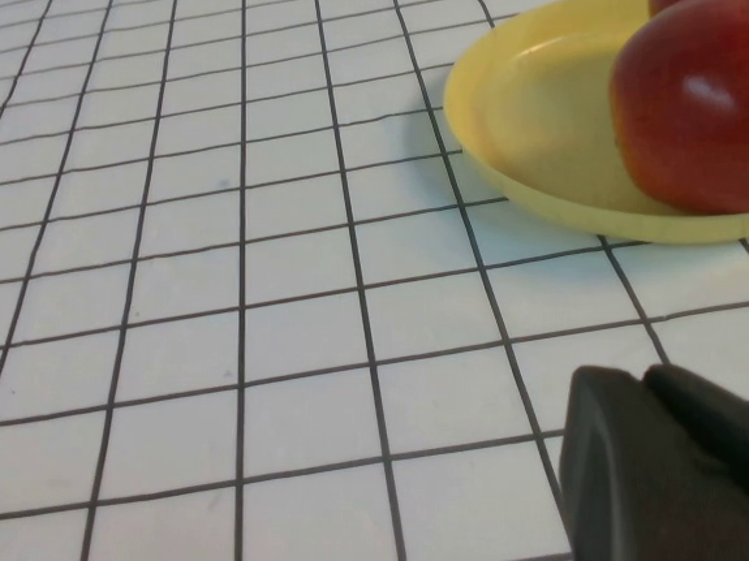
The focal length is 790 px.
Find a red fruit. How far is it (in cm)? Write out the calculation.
Location: (680, 73)
Endpoints: (679, 3), (679, 207)
Span in the image = 207 − 3 = 204 px
Real span ≈ 7.4 cm
Distance from the camera = focal length × real span / span in the image = 790 × 7.4 / 204 = 28.7 cm
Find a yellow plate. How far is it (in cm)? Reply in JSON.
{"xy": [528, 108], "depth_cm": 38.2}
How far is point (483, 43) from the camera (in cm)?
39.8
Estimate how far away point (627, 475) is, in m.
0.08
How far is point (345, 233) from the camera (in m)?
0.34
